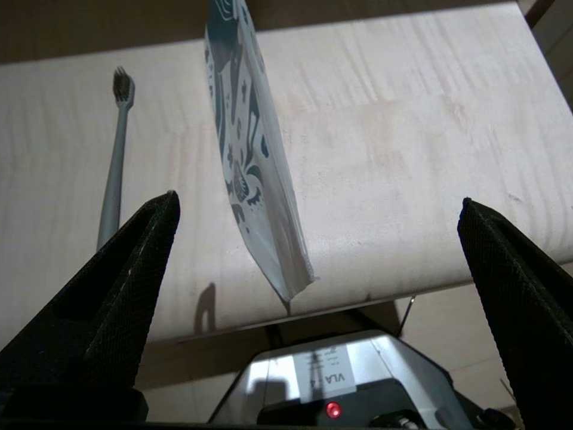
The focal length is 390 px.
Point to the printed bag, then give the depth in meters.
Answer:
(252, 172), 0.201 meters

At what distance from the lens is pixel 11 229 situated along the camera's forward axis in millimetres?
242

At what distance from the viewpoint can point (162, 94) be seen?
0.914 ft

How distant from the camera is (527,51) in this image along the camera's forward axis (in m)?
0.306

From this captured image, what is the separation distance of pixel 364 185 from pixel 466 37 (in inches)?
6.21

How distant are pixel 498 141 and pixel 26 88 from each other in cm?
34.0

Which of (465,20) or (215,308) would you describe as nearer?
(215,308)

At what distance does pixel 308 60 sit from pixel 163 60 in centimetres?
10.8

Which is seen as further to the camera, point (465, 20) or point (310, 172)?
point (465, 20)

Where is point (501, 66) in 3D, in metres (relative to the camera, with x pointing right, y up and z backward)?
(0.167, 0.115, -0.300)

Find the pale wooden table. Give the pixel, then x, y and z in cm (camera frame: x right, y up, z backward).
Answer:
[444,120], at (11.5, 6.9, -28.1)

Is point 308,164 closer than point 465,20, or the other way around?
point 308,164

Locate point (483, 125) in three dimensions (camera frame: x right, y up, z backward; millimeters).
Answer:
(144, 65, -281)

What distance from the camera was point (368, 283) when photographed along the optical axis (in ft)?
0.819

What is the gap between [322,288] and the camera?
0.245 meters

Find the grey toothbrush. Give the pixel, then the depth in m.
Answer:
[113, 172], 0.253 m

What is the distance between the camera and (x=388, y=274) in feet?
0.820

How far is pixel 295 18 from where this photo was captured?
12.06 inches

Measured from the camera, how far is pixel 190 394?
36.14 inches

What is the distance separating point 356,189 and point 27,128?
22.9 centimetres
